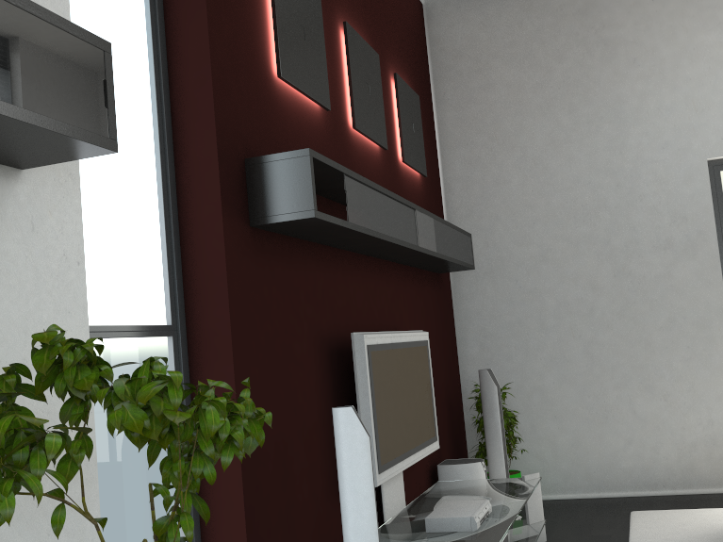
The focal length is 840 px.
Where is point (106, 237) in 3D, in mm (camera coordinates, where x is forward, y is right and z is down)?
(3020, -908, -121)

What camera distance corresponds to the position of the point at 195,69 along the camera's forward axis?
349cm

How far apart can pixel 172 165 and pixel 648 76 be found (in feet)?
16.1

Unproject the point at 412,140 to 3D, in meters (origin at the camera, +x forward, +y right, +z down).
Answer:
(6.44, 0.39, -1.00)

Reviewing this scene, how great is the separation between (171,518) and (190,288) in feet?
6.04

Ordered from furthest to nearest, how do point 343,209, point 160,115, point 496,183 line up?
point 496,183
point 343,209
point 160,115

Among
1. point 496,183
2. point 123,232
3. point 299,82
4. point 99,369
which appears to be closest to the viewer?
point 99,369

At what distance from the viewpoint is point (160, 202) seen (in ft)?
11.1

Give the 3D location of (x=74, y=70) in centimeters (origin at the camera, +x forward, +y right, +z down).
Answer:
(210, -71, -50)

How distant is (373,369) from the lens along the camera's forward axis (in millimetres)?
4418

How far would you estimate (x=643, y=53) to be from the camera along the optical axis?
701cm

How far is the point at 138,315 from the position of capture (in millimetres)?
3148

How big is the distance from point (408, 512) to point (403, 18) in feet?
13.2

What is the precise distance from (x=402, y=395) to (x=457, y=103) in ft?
11.5

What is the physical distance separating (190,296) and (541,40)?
4.96 meters

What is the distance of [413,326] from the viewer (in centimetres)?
604

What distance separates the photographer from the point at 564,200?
7151 mm

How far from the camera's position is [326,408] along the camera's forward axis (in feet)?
13.9

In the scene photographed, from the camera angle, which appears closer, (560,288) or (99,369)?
(99,369)

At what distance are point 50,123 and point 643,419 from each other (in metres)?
5.95

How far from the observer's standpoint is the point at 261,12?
404 centimetres

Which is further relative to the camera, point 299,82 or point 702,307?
point 702,307

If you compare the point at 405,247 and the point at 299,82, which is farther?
the point at 405,247
